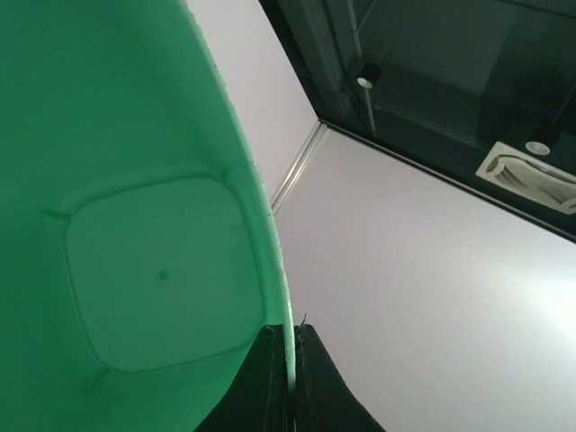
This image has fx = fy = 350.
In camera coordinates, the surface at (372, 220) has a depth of 88.5 cm.
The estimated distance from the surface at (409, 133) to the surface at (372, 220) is 302.2 cm.
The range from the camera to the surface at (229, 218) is 20.8 cm.
